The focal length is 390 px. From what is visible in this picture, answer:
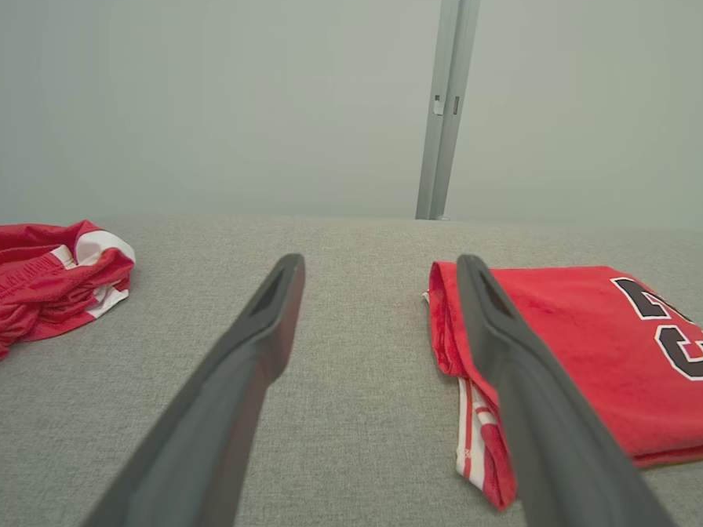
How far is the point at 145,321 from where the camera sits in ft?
1.030

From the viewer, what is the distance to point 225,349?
7.5 centimetres

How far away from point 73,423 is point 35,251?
0.194 metres

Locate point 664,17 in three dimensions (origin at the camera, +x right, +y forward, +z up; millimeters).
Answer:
(605, 665, 475)

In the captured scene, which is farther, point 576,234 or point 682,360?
point 576,234

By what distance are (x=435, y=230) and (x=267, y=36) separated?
48.5 centimetres

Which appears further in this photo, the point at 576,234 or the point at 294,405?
the point at 576,234

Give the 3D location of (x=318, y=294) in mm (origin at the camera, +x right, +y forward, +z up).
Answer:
(-30, 348, -27)

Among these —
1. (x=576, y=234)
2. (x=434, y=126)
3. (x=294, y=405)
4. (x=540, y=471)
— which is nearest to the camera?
(x=540, y=471)

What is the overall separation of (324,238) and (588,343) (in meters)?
0.285

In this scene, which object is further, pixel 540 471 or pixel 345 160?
pixel 345 160

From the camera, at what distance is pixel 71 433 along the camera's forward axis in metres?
0.233

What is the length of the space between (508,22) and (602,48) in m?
0.203

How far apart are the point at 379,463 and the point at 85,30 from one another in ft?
2.762

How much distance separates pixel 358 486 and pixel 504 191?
0.769 metres

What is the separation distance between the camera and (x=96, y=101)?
2.356 ft

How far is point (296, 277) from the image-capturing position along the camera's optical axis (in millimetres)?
98

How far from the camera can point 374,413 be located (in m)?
0.249

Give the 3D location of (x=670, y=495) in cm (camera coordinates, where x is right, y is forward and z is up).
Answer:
(18.5, 21.2, -13.6)

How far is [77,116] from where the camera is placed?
73.2 centimetres

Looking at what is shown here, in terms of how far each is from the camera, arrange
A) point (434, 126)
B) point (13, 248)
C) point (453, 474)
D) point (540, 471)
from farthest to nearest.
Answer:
point (434, 126)
point (13, 248)
point (453, 474)
point (540, 471)

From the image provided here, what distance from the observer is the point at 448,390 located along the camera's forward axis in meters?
0.264

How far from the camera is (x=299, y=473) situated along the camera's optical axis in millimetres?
219
